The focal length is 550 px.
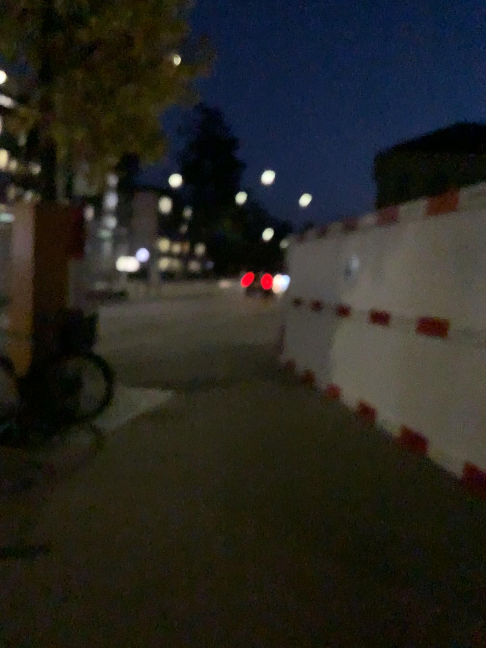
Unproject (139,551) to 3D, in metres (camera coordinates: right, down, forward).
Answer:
(-0.50, 1.15, 2.71)

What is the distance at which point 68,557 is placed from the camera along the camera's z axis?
264 cm

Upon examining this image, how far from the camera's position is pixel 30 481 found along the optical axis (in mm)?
3549

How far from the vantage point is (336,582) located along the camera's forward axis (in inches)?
99.3

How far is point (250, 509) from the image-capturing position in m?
3.27

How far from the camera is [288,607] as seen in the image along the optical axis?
232cm

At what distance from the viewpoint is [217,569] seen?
2.59 m

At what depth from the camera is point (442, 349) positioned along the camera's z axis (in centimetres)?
436

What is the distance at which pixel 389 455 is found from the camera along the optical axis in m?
4.42

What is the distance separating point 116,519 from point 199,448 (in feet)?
4.49

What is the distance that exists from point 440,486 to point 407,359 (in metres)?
1.39

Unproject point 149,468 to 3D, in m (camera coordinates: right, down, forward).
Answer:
(-0.65, 1.06, 3.86)

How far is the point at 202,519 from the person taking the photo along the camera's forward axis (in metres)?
3.11

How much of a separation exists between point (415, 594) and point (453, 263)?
2582 mm

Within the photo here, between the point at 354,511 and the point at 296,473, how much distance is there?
67 centimetres

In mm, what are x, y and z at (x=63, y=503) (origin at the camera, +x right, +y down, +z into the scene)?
(-1046, 1093, 3232)
